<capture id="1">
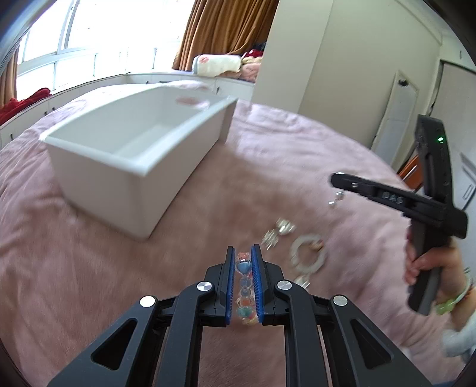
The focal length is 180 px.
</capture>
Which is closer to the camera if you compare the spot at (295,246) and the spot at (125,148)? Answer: The closer one is the spot at (295,246).
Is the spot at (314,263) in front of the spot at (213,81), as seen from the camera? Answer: yep
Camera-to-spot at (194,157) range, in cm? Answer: The camera is 23.8 cm from the spot at (194,157).
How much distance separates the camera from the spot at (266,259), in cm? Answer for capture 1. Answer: It's 20.8 cm away.
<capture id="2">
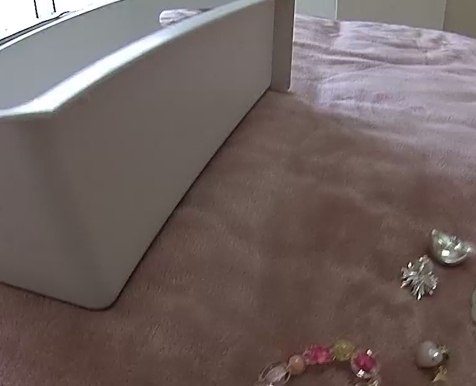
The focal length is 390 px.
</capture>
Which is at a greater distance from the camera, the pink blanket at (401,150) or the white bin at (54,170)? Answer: My answer is the pink blanket.
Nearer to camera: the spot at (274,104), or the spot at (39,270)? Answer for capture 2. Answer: The spot at (39,270) is nearer.
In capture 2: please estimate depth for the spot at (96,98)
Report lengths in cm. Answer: The camera is 11.7 cm from the spot at (96,98).
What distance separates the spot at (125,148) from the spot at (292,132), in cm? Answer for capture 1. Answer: Around 51.9 cm, point to point.
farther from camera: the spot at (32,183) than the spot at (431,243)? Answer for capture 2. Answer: nope
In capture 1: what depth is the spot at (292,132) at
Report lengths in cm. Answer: About 58.3 cm.
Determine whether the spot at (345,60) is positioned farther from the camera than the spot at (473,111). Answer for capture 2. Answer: yep
